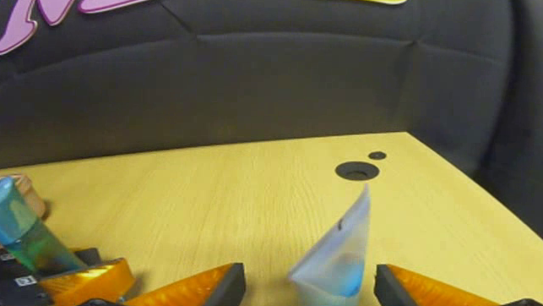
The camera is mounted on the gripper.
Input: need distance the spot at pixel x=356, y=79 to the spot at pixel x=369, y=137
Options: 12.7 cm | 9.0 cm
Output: 12.7 cm
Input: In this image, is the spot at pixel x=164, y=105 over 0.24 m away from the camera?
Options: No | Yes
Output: Yes
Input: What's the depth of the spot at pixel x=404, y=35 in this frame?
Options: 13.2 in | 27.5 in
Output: 13.2 in
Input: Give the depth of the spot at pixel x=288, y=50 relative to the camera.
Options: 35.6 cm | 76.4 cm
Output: 35.6 cm
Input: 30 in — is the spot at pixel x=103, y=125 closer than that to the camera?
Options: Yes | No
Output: Yes
